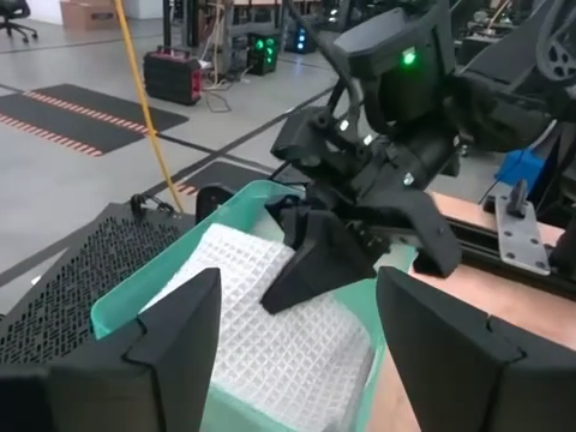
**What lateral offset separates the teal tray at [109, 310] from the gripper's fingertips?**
It comes to 0.119 metres left.

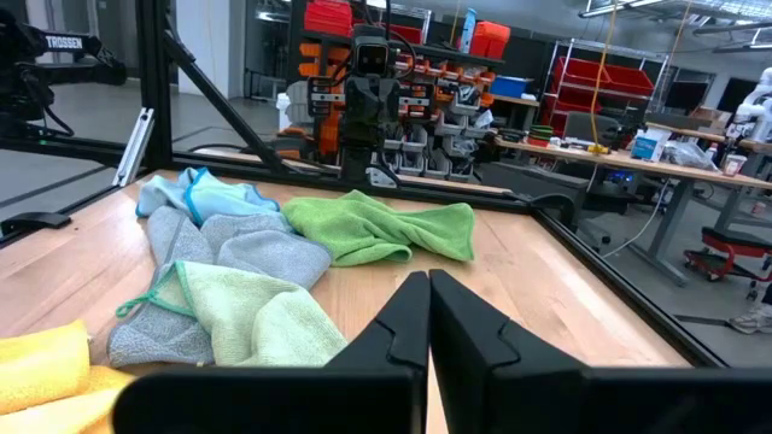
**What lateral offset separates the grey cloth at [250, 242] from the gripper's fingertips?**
It comes to 0.163 metres left.

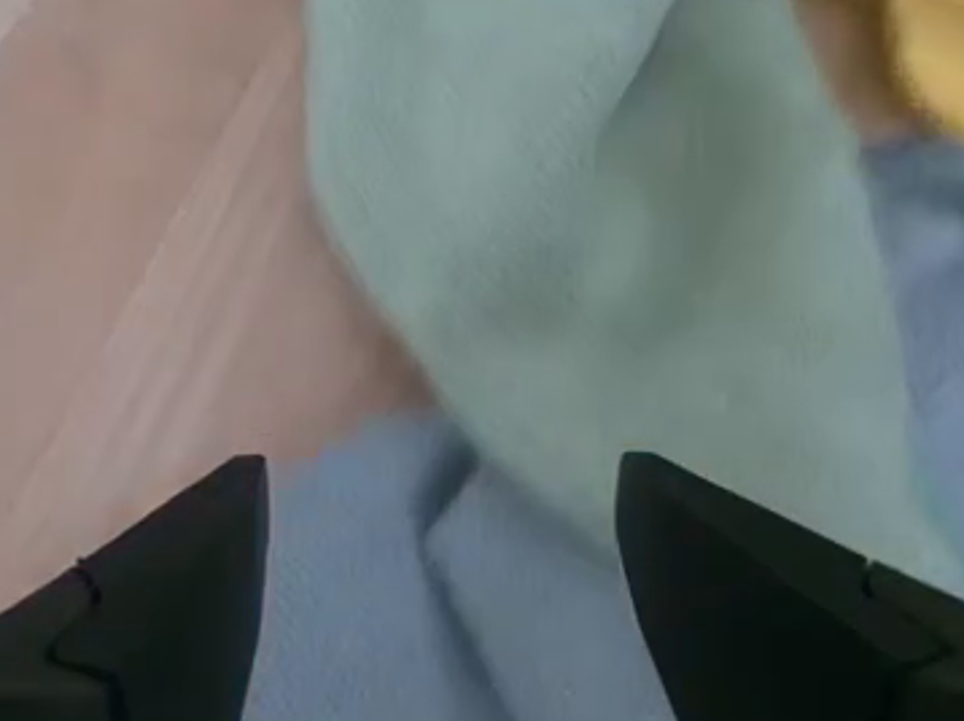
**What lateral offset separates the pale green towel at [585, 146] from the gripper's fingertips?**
It comes to 0.026 metres right.

